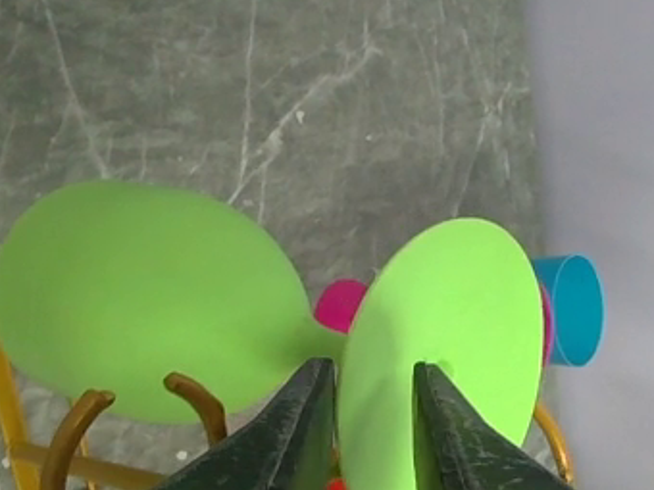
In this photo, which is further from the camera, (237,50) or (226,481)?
(237,50)

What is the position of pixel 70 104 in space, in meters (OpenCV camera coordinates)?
(-0.154, -0.084, 0.469)

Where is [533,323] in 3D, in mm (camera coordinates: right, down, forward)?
(51, 19, 181)

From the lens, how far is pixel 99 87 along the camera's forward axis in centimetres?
48.2

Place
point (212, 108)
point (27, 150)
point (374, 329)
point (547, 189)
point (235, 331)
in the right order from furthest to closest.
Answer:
point (547, 189) > point (212, 108) > point (27, 150) > point (235, 331) > point (374, 329)

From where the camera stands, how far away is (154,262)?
0.721ft

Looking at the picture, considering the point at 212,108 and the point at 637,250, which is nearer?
the point at 212,108

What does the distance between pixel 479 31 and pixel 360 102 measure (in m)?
0.203

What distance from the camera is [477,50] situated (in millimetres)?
760

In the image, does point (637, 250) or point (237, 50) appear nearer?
point (237, 50)

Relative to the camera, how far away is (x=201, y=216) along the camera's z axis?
233 mm

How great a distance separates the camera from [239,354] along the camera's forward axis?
0.208m

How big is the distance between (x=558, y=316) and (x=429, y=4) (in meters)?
0.318

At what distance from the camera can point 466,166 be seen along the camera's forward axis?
738 millimetres

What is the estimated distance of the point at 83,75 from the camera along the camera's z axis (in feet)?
1.560

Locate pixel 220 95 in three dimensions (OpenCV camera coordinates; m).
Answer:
(-0.074, -0.106, 0.543)

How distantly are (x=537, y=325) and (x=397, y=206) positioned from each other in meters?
0.486

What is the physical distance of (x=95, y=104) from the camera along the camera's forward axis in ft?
1.571

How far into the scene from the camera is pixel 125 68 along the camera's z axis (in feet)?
1.623

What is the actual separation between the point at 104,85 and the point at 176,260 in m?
0.301

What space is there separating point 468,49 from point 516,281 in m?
0.618

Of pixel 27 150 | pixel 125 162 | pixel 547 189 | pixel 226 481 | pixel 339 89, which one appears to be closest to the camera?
pixel 226 481

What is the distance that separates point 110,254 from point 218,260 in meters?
0.033
